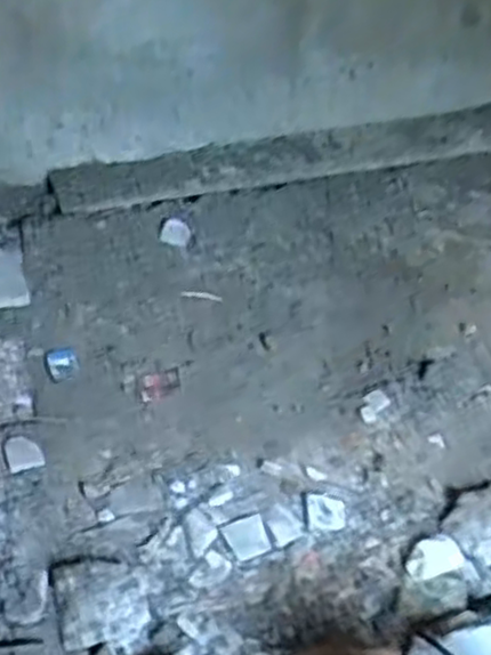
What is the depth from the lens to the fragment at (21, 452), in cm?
184.6
